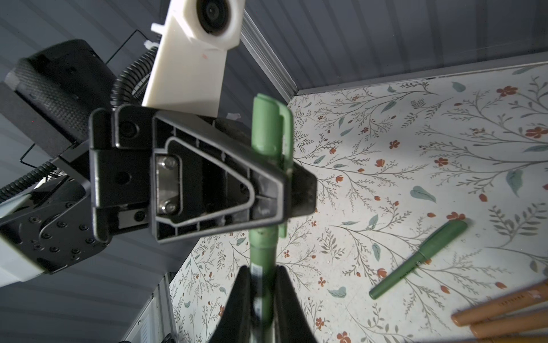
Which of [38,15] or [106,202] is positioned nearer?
[106,202]

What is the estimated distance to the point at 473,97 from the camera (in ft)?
0.96

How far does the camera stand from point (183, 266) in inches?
22.51

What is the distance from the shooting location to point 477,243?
214mm

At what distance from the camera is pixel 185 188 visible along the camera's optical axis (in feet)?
0.30

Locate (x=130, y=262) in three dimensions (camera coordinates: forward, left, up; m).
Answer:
(0.548, 0.385, -0.252)

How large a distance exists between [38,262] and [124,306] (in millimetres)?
587

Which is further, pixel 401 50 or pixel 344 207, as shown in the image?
pixel 401 50

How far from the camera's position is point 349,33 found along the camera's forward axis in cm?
44.5

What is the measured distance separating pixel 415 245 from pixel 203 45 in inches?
12.30

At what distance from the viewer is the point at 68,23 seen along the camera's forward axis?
0.40m

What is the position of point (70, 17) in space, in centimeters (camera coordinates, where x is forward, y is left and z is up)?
(39.7, 40.6, 29.4)

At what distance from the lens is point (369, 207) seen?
312 millimetres

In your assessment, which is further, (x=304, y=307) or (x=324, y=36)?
(x=324, y=36)

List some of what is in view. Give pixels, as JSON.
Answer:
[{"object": "dark green pen", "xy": [262, 246]}]

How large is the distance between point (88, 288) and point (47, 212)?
55.5cm

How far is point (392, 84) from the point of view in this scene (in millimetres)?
410

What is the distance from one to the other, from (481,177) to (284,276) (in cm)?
31.0
